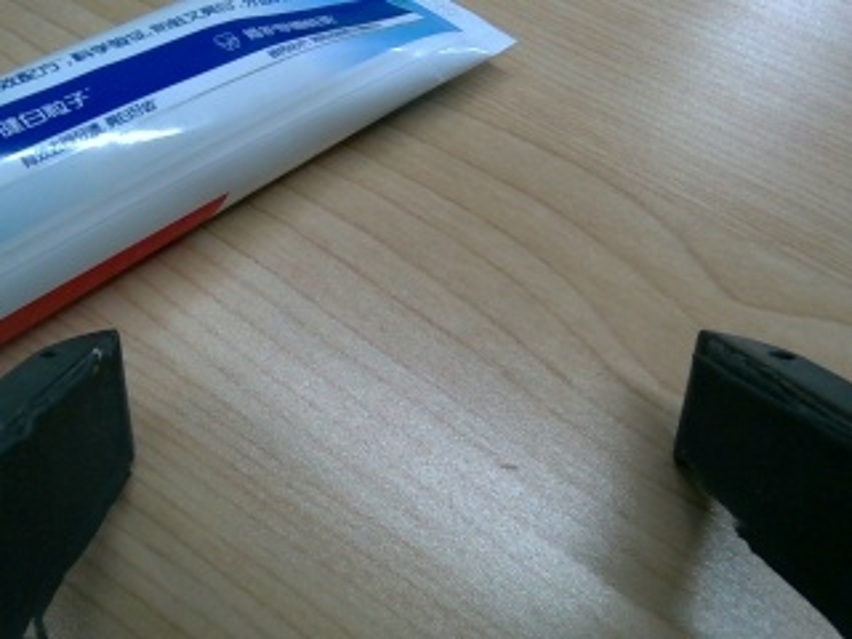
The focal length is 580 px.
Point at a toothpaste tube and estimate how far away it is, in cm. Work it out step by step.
Position in the image: (118, 121)
Opposite edges: (38, 62), (148, 250)
Apparent span = sqrt((148 - 38)^2 + (250 - 62)^2) = 218 px
True span ≈ 3.7 cm
Depth = focal length * true span / apparent span = 580 * 3.7 / 218 = 9.8 cm
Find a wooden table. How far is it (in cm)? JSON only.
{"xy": [480, 400], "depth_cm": 10.3}
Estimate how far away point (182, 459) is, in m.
0.099
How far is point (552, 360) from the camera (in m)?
0.106
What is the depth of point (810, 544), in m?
0.063
